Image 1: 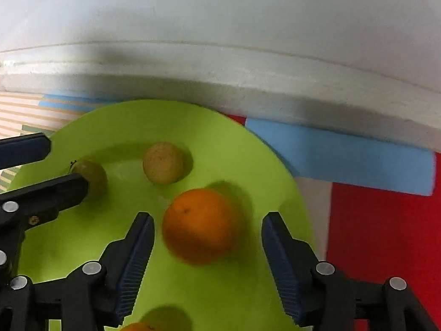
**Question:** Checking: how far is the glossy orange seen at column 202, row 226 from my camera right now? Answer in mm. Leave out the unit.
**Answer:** 119

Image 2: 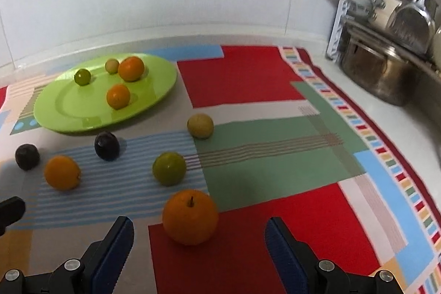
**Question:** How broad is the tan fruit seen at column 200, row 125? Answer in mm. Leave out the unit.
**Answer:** 28

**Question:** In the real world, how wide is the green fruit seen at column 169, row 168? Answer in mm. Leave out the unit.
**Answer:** 30

